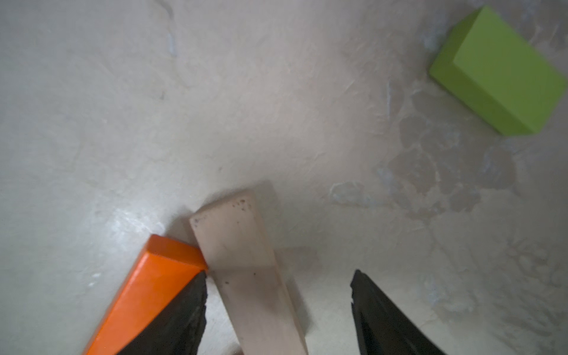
the short lime green block seen at <488, 67> from gripper fingertips: 14 centimeters
lateral and vertical end effector move to the orange block seen at <170, 261>: 5 centimeters left, then 2 centimeters up
